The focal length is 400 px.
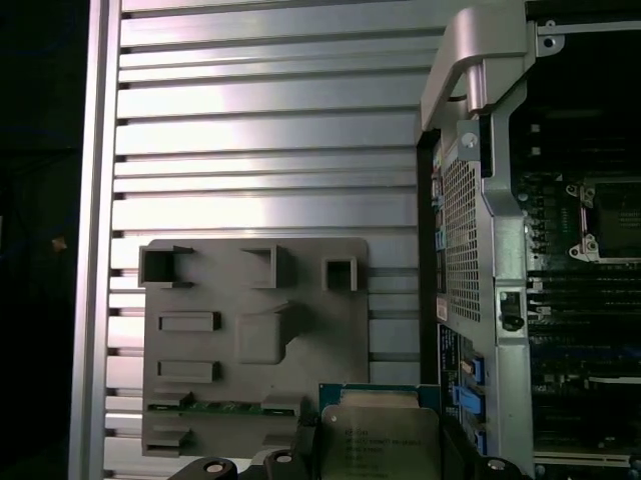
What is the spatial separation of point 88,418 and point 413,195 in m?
0.385

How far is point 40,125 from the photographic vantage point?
138.9cm

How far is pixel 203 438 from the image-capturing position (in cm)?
37.2

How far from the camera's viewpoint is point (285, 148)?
392 mm

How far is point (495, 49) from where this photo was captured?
8.68 inches

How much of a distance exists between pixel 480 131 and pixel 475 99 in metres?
0.018

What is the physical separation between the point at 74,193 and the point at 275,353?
1.409 meters

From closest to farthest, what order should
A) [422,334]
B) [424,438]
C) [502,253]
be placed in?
[424,438], [502,253], [422,334]

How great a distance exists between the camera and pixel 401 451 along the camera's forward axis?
0.132 metres

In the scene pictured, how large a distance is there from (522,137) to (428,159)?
8.3 centimetres

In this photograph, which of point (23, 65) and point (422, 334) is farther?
point (23, 65)

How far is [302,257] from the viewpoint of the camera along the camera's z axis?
379mm

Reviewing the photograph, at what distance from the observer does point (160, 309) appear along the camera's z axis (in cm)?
37.7

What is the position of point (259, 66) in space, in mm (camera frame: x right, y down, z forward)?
(-62, -186, 408)

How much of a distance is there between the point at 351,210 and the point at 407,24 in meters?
0.197

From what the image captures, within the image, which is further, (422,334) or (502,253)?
(422,334)

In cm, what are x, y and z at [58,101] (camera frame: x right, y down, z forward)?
(-92.8, -51.4, 139.1)

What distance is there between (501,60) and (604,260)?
21.1 centimetres

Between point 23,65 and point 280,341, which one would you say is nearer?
point 280,341

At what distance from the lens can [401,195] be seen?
1.226 ft

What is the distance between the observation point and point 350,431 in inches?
5.47

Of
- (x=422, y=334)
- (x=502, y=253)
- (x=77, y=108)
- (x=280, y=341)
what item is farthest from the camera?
(x=77, y=108)

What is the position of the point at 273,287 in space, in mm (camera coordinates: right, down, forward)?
(-40, 36, 343)
